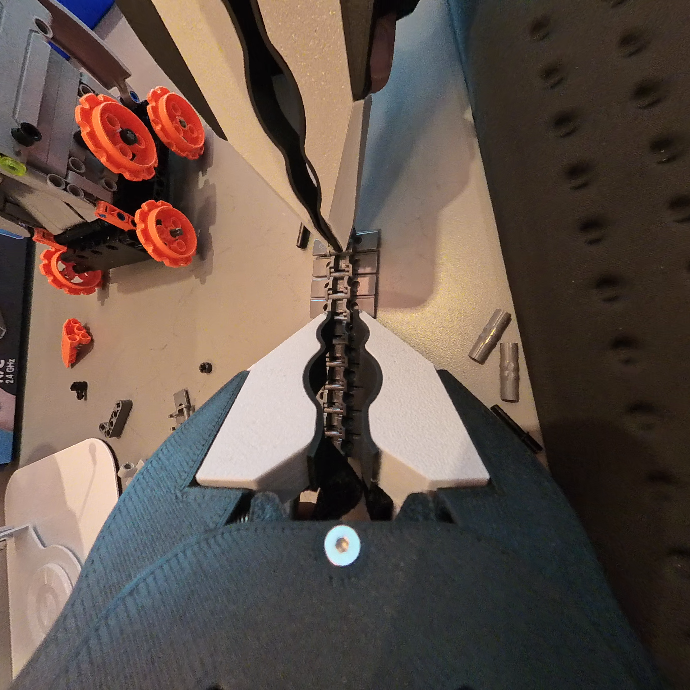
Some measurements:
Of the two, the spot at column 315, row 415 and the beige table located at column 242, row 317, the one nearest the camera is the spot at column 315, row 415.
Of the two, the spot at column 53, row 399 and the spot at column 628, row 304, the one nearest the camera is the spot at column 628, row 304.
Of the two, the spot at column 295, row 480 and the spot at column 201, row 126, the one nearest the camera is the spot at column 295, row 480.
Of the two, the spot at column 113, row 391 and the spot at column 155, row 205, the one nearest the camera is the spot at column 155, row 205.
